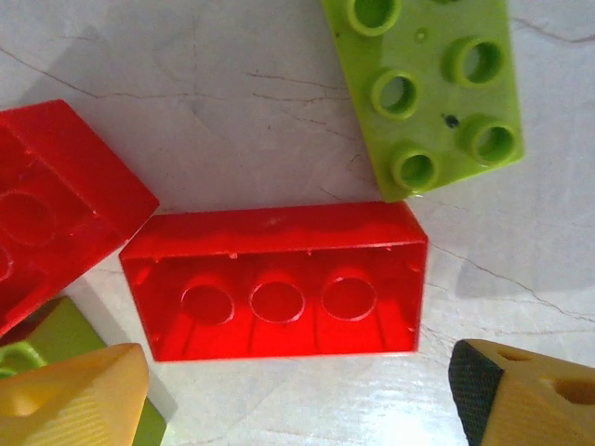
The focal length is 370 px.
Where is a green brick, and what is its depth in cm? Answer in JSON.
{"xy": [423, 88], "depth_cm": 7.1}
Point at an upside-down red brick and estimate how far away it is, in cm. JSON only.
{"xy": [278, 283], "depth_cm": 8.1}
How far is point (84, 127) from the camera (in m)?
0.080
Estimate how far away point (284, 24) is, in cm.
7.7
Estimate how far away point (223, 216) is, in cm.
9.0
